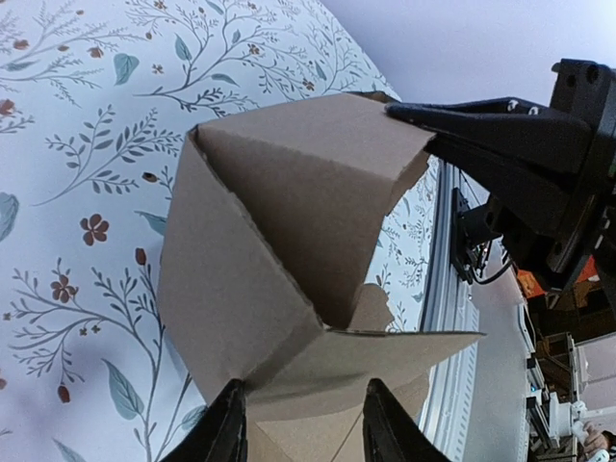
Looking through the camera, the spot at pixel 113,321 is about 13.9 centimeters away.
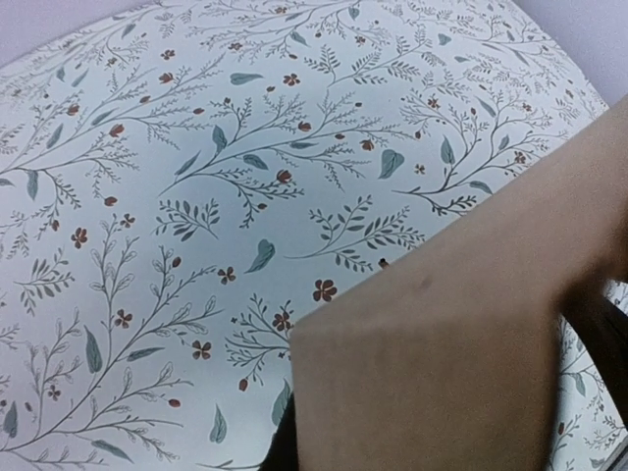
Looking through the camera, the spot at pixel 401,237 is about 24.7 centimeters away.
